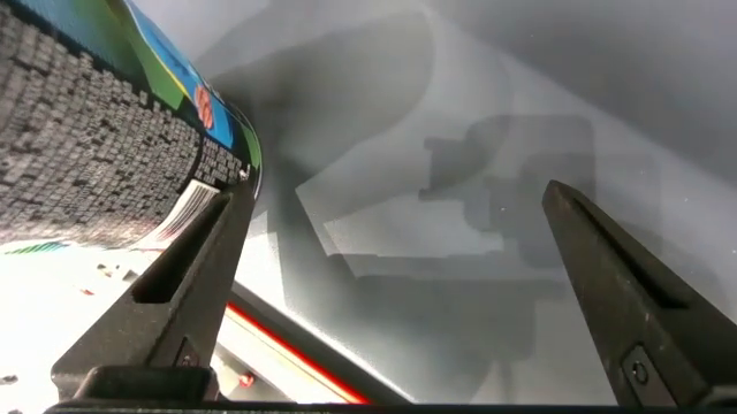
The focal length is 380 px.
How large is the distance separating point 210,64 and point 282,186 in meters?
0.063

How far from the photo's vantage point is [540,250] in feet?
0.476

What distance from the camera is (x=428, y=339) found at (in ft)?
0.456

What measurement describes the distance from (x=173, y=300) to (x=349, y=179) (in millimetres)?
85

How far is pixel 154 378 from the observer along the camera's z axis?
0.062 meters

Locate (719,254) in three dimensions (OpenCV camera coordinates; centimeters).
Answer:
(13.2, 1.7, 14.5)

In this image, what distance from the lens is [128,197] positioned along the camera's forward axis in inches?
3.63

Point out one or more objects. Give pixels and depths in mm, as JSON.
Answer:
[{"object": "green chip can", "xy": [104, 137], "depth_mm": 79}]

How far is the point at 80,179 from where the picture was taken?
0.261 ft

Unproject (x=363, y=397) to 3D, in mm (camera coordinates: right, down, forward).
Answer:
(-3, 69, 139)

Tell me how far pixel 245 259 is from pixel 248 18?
10.3cm

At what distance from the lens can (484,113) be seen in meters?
0.154

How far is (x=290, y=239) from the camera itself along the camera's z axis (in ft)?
0.479

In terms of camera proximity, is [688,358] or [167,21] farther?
[167,21]

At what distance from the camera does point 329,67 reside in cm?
15.8

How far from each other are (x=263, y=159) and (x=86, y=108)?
77 millimetres

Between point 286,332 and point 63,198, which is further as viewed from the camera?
point 286,332
